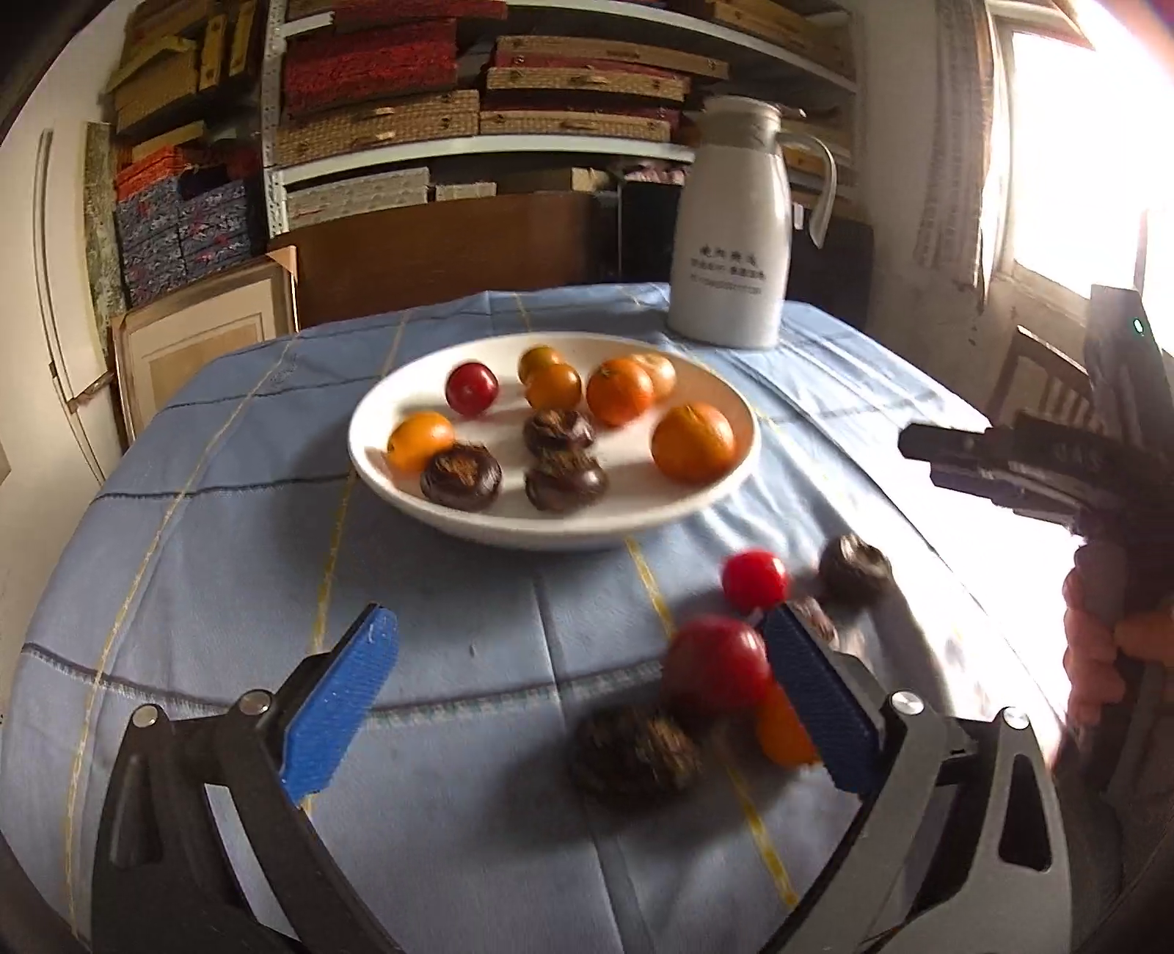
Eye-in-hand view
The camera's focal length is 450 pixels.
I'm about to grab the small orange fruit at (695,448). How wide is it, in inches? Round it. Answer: approximately 2 in
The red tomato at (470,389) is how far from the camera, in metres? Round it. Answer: approximately 0.29 m
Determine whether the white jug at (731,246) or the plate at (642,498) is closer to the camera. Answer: the plate
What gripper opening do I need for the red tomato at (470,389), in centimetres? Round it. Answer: approximately 4 cm
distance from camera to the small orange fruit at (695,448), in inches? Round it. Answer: approximately 9 in
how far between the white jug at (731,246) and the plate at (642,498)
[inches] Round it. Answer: approximately 13 in
